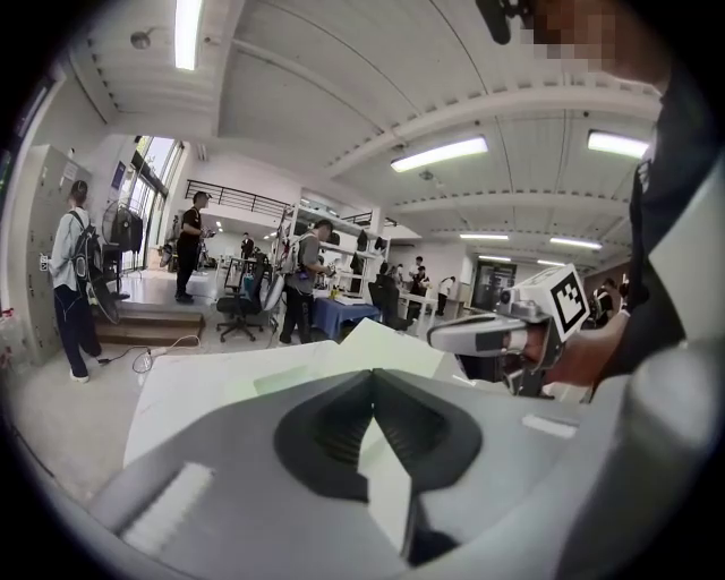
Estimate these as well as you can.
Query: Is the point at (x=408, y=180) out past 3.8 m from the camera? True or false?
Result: false
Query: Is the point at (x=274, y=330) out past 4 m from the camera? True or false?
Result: false
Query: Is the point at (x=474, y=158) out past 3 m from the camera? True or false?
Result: false
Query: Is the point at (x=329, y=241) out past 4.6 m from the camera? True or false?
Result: false
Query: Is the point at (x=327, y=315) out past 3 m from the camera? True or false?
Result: false
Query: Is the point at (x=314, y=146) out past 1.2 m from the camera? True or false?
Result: true
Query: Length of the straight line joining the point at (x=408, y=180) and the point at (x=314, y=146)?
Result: 1.73 m
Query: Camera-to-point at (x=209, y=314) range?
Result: 2.07 m
